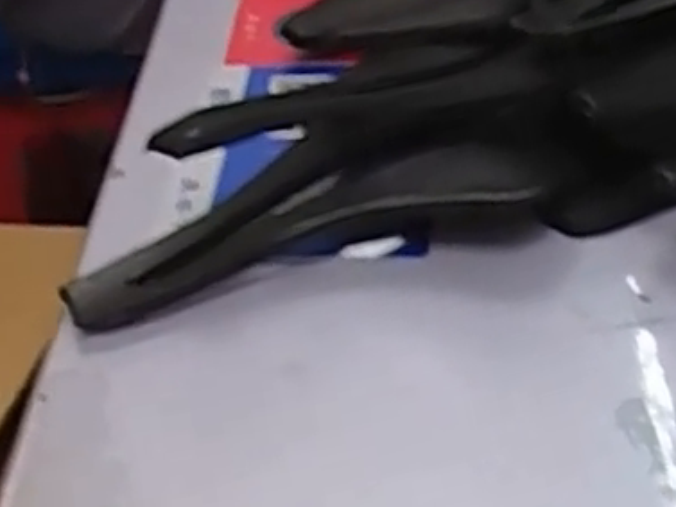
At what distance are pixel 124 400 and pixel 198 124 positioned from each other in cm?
10.6

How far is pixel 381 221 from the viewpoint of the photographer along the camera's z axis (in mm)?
453

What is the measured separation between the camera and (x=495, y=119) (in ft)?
1.509

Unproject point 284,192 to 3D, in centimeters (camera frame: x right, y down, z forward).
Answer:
(-2.2, -2.6, 46.9)

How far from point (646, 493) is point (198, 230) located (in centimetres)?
21.2

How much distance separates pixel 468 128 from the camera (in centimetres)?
46.1

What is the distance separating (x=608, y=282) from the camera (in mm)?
437

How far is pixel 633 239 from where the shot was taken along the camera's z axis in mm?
459

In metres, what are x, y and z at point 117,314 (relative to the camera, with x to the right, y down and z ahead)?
(-0.083, 0.023, 0.444)

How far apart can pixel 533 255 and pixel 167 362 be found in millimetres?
153

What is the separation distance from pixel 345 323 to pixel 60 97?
95.5 centimetres

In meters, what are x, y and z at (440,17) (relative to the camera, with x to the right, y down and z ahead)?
(0.050, -0.116, 0.537)

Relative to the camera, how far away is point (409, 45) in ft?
1.730

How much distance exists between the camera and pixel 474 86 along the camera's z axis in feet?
1.552

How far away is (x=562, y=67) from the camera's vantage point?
472 millimetres

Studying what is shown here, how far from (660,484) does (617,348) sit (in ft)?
0.207

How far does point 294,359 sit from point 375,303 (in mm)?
41

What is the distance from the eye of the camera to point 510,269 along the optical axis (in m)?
0.452
